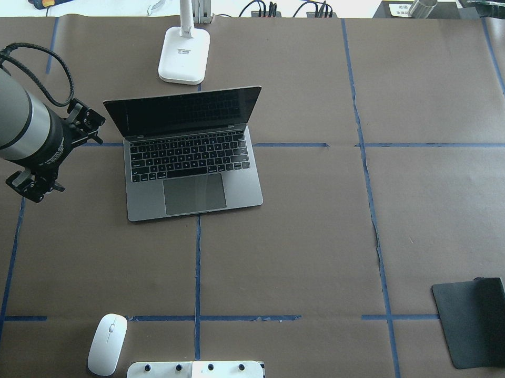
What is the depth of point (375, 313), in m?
0.761
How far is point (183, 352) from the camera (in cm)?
73.5
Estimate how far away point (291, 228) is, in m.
0.825
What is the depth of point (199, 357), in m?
0.725
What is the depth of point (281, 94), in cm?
94.8
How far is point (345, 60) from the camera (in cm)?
98.7
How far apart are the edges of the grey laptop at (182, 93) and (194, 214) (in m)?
0.305
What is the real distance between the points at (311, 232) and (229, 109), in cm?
35.1
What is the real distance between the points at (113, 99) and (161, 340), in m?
0.578
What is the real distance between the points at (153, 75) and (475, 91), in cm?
84.3
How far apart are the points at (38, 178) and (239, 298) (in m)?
0.463
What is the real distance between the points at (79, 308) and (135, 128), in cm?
42.6
